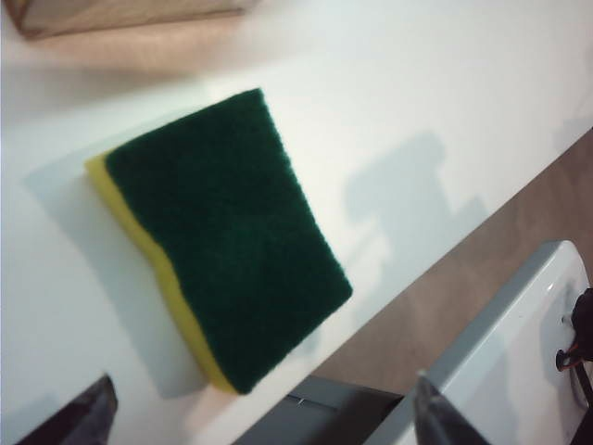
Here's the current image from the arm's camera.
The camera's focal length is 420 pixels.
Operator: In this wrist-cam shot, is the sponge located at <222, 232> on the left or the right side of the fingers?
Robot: left
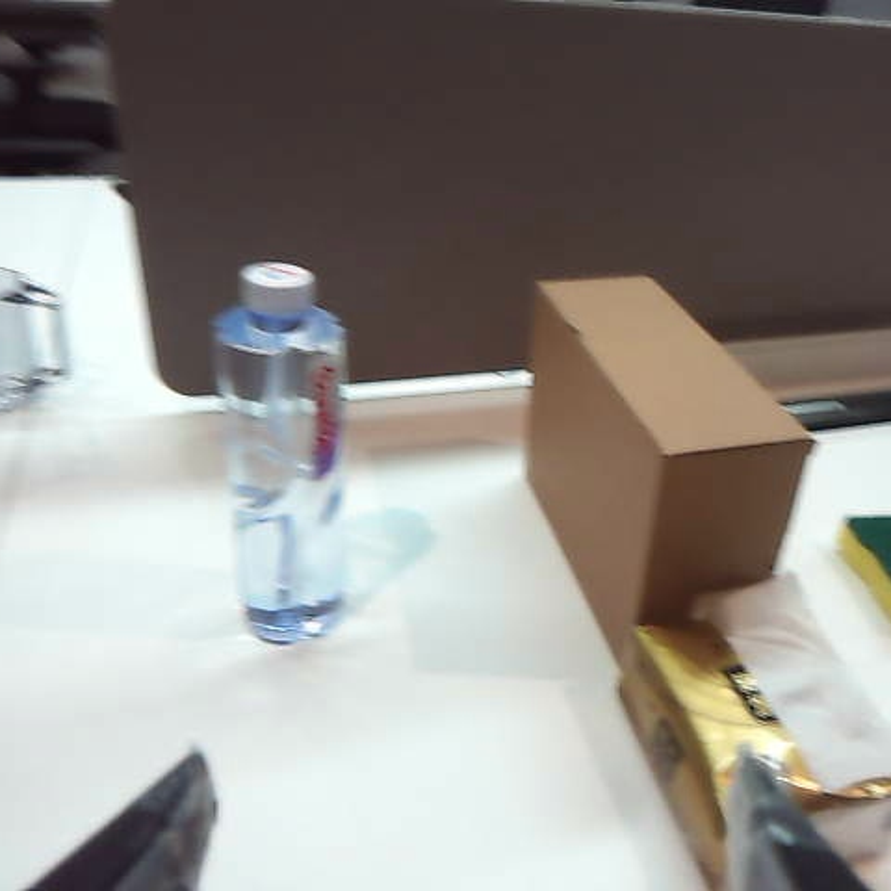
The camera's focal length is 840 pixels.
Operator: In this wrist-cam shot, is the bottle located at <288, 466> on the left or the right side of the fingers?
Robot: left
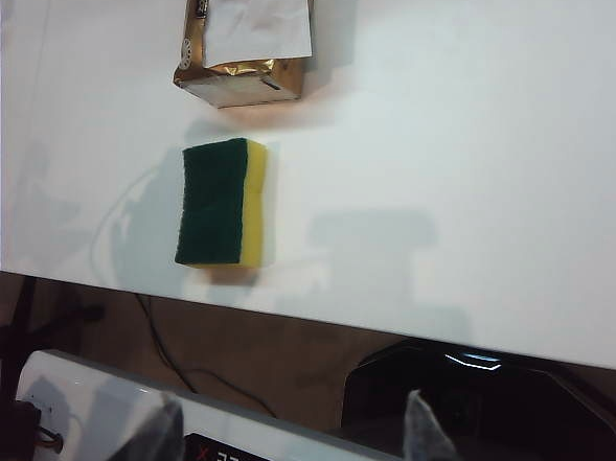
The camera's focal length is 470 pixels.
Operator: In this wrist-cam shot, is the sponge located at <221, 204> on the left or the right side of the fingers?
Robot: left
